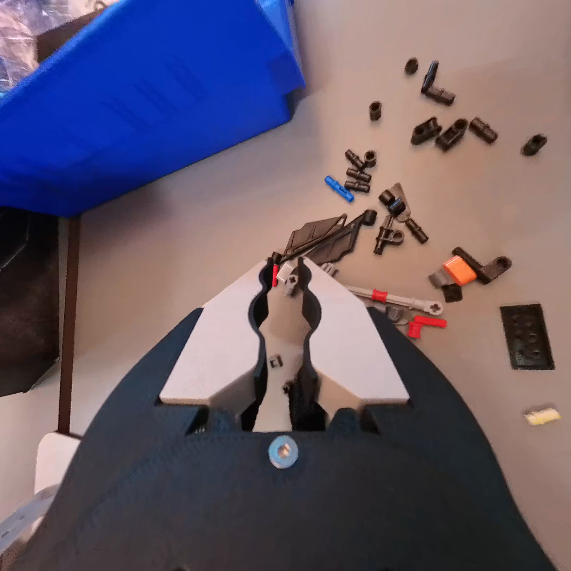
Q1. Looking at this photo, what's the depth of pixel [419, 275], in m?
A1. 0.141

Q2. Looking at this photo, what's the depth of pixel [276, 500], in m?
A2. 0.043

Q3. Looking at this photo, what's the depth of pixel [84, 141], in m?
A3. 0.159

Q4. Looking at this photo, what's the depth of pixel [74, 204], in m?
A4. 0.238

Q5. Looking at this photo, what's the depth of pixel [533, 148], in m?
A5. 0.120

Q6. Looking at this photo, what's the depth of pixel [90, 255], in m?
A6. 0.249

